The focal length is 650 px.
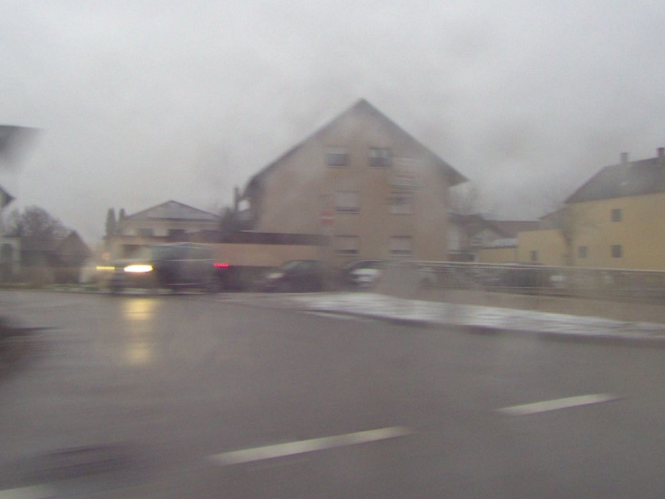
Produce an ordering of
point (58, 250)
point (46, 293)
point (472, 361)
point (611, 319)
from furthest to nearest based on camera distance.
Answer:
point (58, 250)
point (46, 293)
point (611, 319)
point (472, 361)

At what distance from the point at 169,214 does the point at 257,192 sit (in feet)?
66.0

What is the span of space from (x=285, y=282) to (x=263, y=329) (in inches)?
697

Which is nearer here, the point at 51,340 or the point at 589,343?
the point at 51,340

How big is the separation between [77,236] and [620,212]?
51.9 m

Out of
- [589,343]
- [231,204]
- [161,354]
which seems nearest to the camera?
[161,354]

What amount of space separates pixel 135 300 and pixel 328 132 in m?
28.3

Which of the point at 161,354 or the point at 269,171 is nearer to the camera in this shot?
the point at 161,354

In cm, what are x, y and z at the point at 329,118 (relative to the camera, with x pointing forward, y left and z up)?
(4141, 35, 794)

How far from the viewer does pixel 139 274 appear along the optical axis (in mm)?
18888

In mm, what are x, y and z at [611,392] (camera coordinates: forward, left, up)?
(7281, -2841, -1431)

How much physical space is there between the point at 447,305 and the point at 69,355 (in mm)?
9193

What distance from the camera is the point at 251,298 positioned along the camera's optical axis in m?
16.5

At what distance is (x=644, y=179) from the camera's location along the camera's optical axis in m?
55.1

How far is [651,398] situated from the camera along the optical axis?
7.08m

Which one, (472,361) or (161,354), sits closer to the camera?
(161,354)

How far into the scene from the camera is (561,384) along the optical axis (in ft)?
24.5

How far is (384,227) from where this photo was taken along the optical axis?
140 ft

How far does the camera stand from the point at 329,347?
9435 millimetres

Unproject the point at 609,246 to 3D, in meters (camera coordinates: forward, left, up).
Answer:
(57.04, -22.15, 0.24)

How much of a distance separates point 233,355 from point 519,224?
202 feet

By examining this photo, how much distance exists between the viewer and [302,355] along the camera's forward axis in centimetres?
867

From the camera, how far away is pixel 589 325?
1223cm
